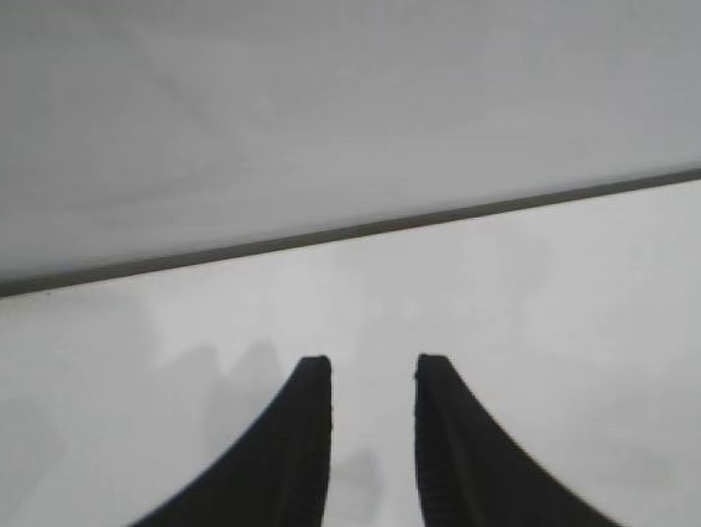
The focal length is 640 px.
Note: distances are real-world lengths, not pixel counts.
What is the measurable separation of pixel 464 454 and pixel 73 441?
0.576 ft

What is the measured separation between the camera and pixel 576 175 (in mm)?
315

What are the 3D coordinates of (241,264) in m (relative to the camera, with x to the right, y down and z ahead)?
(-0.043, 0.000, 0.253)

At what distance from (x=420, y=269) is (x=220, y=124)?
10.5 centimetres

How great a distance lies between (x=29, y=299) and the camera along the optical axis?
0.227 metres

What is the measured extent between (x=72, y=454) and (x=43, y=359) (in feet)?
0.110

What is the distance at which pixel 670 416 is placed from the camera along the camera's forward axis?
297mm

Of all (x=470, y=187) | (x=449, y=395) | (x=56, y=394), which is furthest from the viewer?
(x=470, y=187)

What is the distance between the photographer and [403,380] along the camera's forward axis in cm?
26.1

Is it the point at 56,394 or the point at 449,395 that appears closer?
the point at 449,395

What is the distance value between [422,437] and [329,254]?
160 mm

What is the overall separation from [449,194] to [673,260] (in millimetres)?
128

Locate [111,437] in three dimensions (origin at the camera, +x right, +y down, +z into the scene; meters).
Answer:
(-0.081, 0.059, 0.224)

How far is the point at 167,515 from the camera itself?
0.236 feet

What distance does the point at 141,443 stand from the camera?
226 mm

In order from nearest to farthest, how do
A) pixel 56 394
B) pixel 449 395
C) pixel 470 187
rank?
pixel 449 395
pixel 56 394
pixel 470 187

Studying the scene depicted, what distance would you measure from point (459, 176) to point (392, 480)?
13.3cm

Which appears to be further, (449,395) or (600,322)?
(600,322)

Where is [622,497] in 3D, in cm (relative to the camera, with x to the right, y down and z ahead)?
(11.9, 10.2, 27.7)

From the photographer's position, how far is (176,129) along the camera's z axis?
0.220 meters

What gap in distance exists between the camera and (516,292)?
0.948 ft

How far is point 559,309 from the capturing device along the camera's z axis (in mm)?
294

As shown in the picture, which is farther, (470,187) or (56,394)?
(470,187)
